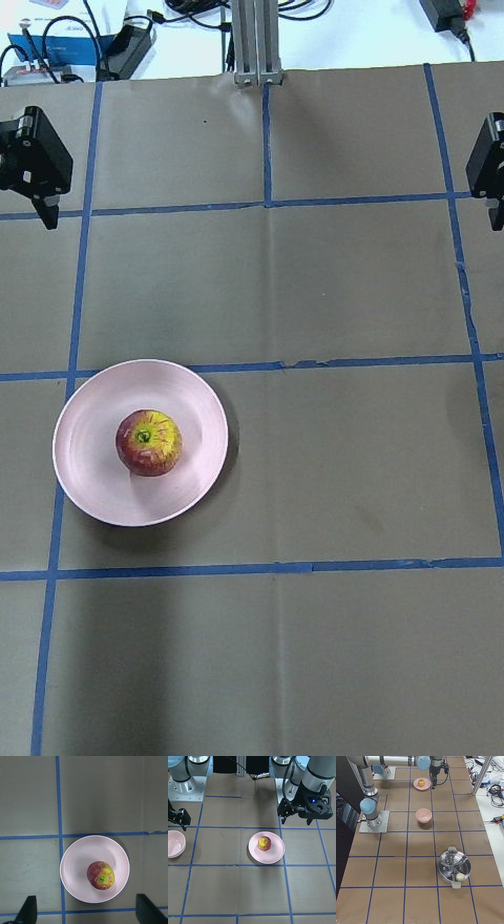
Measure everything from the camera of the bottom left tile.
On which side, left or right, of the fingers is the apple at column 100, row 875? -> Right!
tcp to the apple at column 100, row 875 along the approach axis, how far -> 24.8 centimeters.
